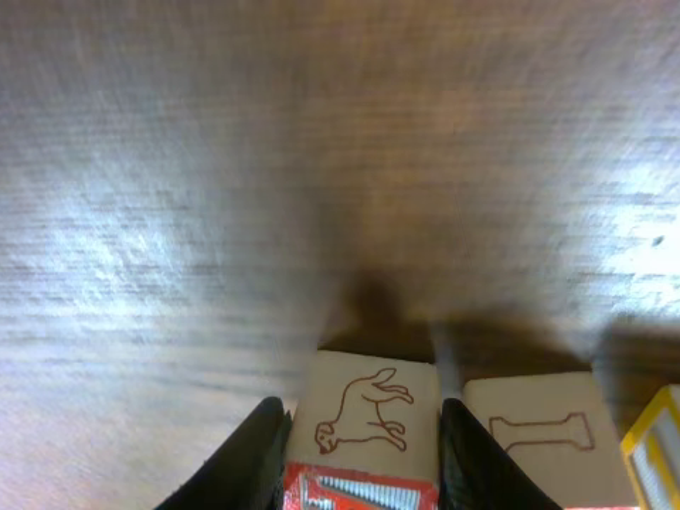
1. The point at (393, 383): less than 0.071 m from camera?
no
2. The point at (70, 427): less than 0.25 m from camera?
yes
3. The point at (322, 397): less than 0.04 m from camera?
no
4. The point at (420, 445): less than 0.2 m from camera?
yes
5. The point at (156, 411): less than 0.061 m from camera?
no
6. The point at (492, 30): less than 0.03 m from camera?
no
